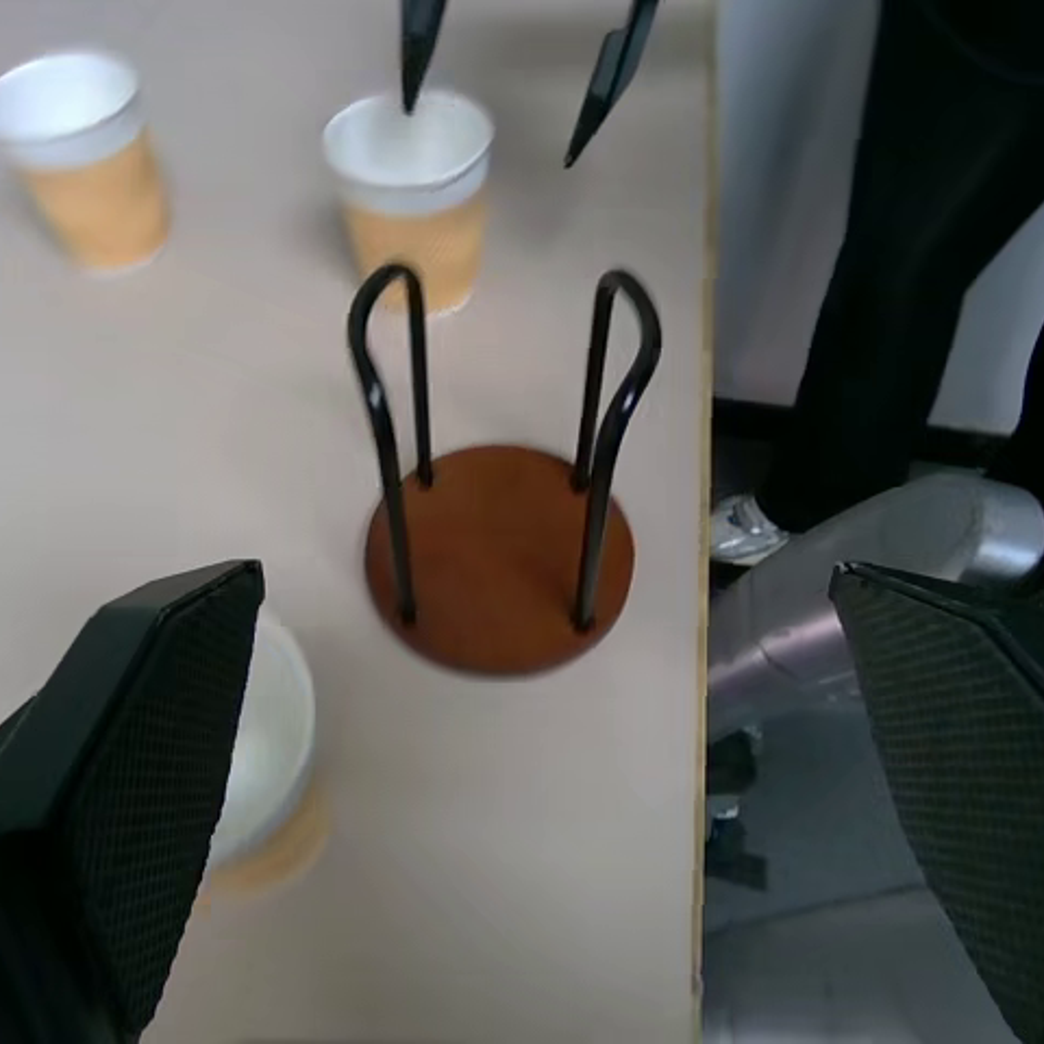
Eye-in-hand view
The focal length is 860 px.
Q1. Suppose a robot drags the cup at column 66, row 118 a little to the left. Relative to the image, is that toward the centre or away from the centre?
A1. Away from the centre

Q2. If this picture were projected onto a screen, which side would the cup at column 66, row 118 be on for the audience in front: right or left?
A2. Left

